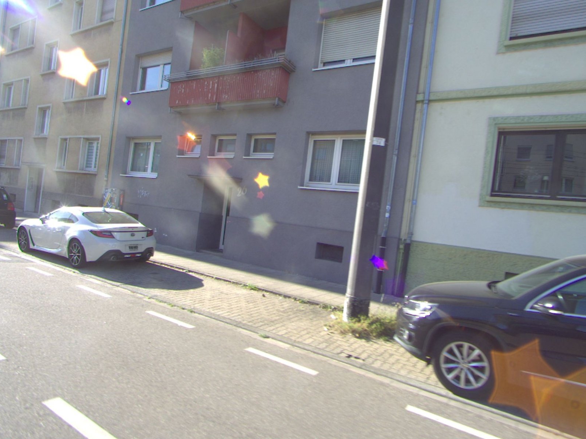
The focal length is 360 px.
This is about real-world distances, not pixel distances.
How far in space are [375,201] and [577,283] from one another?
294 centimetres

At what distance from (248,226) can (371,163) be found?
5713 mm

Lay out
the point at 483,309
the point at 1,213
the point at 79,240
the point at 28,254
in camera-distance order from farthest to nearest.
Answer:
1. the point at 1,213
2. the point at 28,254
3. the point at 79,240
4. the point at 483,309

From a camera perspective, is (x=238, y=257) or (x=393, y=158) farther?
(x=238, y=257)

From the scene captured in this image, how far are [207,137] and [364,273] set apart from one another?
8177 millimetres

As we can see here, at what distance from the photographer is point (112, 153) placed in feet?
49.7

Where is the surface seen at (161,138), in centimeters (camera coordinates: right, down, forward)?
(-475, -283, 1333)

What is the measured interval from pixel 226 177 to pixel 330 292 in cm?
482

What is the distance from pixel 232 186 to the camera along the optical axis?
11361 mm

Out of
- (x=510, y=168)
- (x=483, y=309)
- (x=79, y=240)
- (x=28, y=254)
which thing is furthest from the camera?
(x=510, y=168)

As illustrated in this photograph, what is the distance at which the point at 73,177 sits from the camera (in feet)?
55.0

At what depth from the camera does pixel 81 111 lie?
16.8 metres

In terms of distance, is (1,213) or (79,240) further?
(1,213)

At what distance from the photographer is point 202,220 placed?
12019 millimetres

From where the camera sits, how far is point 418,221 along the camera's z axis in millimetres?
8241

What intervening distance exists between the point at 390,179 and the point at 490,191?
2131 mm

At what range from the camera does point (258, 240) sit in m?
10.5

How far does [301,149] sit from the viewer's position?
32.7 ft

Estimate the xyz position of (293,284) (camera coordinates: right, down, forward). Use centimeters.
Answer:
(1, 148, 853)

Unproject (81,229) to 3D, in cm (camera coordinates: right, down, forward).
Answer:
(-474, 23, 825)

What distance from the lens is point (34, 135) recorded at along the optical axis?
19127 mm

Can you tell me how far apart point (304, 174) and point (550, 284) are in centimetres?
721

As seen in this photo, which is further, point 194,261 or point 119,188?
point 119,188
